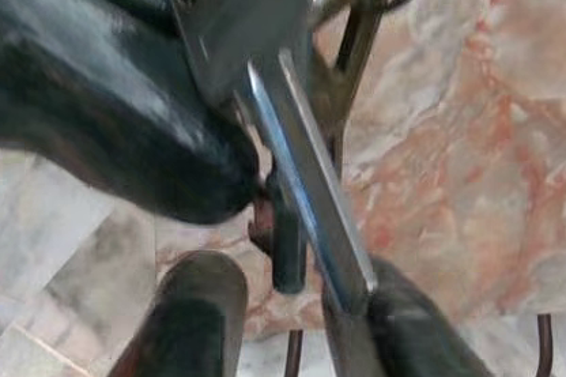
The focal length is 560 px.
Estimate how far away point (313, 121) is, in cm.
7.4
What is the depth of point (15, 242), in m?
1.10
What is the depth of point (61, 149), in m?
0.08
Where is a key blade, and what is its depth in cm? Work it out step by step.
Pixel: (280, 110)
Edge pixels: (261, 62), (359, 314)
Span in the image = √((359 - 261)² + (314 - 62)²) = 270 px
Actual span ≈ 3.7 cm
Depth = focal length · actual span / span in the image = 560 · 3.7 / 270 = 7.7 cm
